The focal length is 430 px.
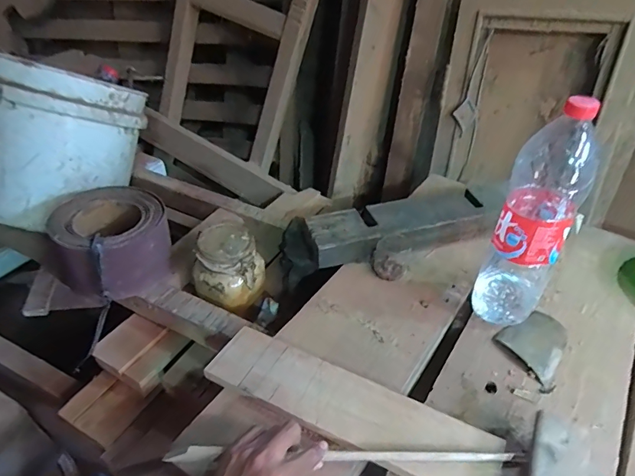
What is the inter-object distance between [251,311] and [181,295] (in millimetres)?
130

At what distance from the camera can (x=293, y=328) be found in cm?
62.0

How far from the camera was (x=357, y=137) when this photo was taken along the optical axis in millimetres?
1086

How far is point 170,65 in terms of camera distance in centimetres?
121.7

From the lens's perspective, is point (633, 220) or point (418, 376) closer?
point (418, 376)

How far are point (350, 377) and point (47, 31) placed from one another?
146.1 cm

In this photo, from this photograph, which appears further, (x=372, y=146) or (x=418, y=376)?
(x=372, y=146)

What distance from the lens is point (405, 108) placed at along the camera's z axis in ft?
3.349

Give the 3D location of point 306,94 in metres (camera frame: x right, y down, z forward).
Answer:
(-0.031, -0.426, 1.321)

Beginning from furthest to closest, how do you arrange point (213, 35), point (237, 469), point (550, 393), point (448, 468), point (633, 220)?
1. point (213, 35)
2. point (633, 220)
3. point (550, 393)
4. point (448, 468)
5. point (237, 469)

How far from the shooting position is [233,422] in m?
0.508

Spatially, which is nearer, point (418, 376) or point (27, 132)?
point (418, 376)

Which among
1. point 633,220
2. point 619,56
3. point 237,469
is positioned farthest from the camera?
point 633,220

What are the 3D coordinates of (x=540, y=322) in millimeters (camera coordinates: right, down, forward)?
(327, 126, 622)

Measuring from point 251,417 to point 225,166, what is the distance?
3.206ft

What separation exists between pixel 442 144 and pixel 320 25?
535mm

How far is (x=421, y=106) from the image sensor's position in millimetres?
1006

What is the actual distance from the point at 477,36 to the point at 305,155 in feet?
1.951

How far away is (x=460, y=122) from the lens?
3.132 feet

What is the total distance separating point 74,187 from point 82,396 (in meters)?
0.379

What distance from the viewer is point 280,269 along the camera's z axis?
0.836 meters

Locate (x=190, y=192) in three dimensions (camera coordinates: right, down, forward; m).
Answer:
(-0.266, -0.093, 0.918)

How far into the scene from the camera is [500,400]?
53.3 cm
